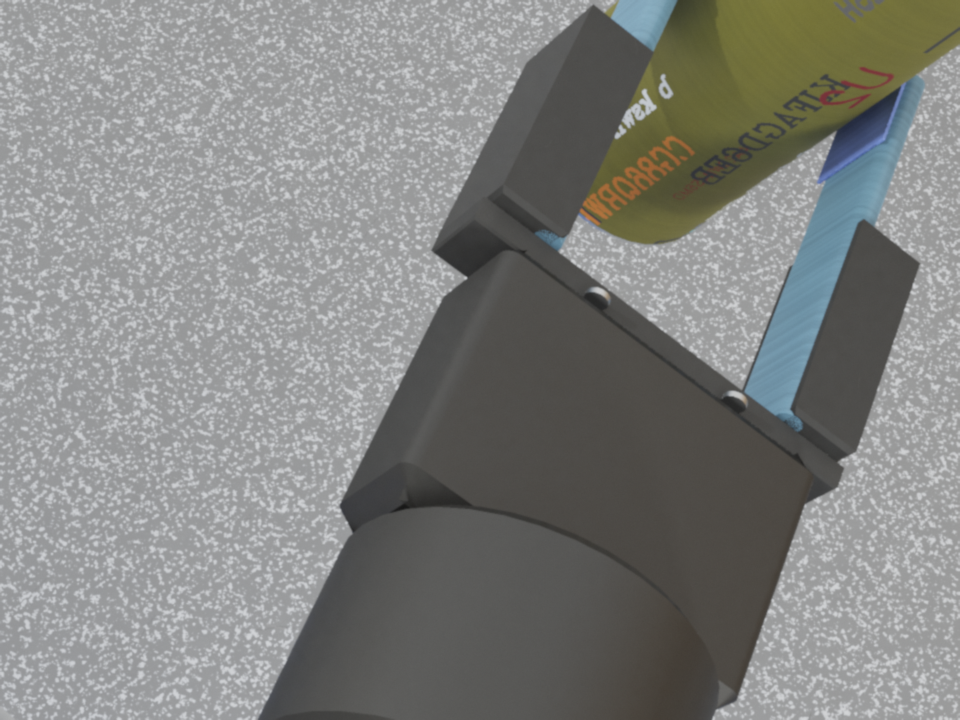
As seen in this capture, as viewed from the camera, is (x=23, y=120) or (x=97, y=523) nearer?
(x=97, y=523)

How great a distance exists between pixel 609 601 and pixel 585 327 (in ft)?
0.219

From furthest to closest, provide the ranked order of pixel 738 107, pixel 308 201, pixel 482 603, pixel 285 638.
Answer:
pixel 308 201, pixel 285 638, pixel 738 107, pixel 482 603

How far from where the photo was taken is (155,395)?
5.610ft

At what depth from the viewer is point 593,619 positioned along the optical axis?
37.6 cm

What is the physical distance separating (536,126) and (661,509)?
77 mm

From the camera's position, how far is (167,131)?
1853 mm

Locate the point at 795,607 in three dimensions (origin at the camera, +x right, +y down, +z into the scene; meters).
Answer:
(0.225, 0.176, 1.665)

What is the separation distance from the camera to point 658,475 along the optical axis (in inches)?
16.69

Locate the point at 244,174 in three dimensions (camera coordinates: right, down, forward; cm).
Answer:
(-18.5, -14.6, 183.6)

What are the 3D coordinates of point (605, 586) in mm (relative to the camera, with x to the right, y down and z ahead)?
(20, 37, 380)

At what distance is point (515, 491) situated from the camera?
406 mm

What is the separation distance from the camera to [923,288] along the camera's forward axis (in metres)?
1.844

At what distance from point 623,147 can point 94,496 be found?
118.4cm

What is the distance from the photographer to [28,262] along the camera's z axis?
5.793 ft

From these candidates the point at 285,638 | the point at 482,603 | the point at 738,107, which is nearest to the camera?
the point at 482,603

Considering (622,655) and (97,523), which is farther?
(97,523)

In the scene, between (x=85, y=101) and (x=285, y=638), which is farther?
(x=85, y=101)

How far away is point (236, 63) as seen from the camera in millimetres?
1901

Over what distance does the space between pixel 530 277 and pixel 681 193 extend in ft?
0.358

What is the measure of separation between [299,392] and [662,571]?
1.319 m

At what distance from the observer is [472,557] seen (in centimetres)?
38.0

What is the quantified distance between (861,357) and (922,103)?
5.041ft
